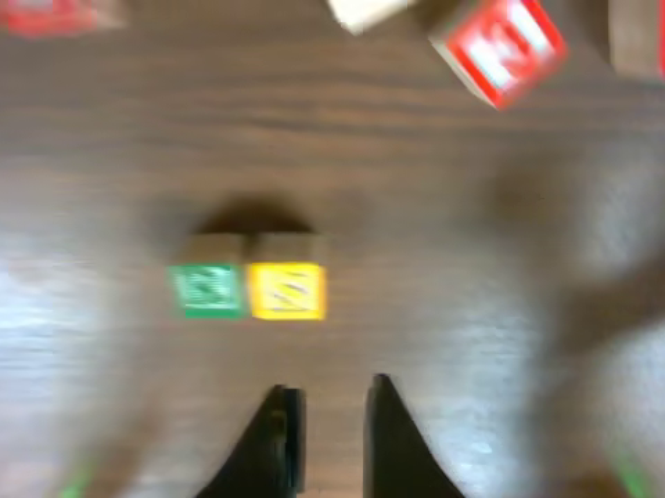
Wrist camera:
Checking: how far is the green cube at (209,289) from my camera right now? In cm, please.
20.5 cm
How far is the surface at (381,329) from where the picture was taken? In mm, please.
256 mm
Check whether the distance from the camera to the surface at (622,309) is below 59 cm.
yes
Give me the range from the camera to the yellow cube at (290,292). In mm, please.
204 mm
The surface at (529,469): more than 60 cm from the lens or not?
no
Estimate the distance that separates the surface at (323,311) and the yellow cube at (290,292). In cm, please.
5.0 cm
